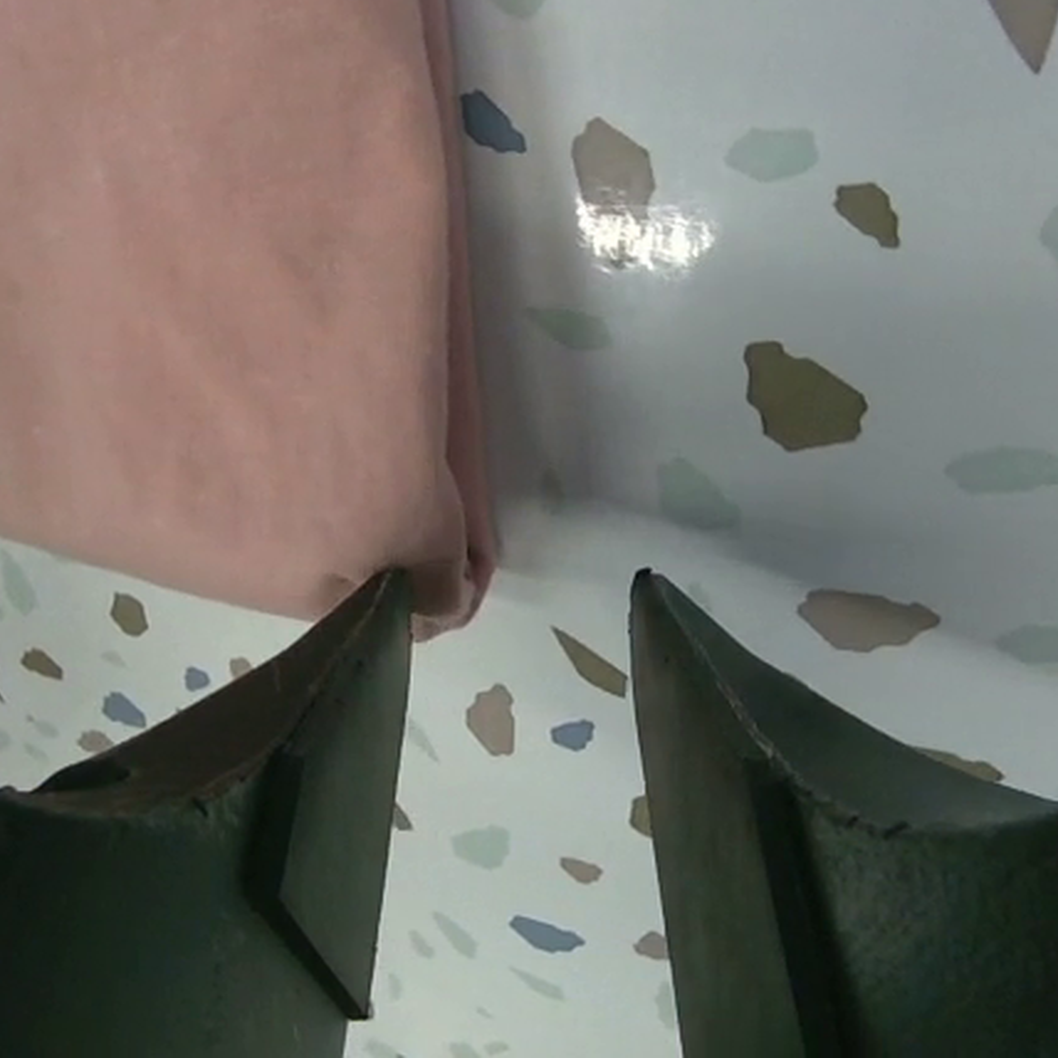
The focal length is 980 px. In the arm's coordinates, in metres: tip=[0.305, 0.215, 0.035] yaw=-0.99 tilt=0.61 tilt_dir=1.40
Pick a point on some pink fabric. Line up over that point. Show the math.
Pink fabric: pixel (87, 149)
Where the gripper would land: (587, 521)
Gap right in the image ≈ -0.076 m
Gap up in the image ≈ 0.061 m
Image right, in the arm's axes = (cos(yaw), sin(yaw)) = (cos(-0.99), sin(-0.99)) = (0.549, -0.836)
Image up, in the arm's axes = (-sin(yaw), cos(yaw)) = (0.836, 0.549)
Move = gap right * image right + gap up * image up = -0.076 * (0.549, -0.836) + 0.061 * (0.836, 0.549) = (0.009, 0.097) m
Target = tip + move = (0.305, 0.215) + (0.009, 0.097) = (0.314, 0.312) m
Length of the move = sqrt(0.009^2 + 0.097^2) = 0.097 m
Lined up before moving (within 0.02 m)? 0.097 >= 0.02, so no
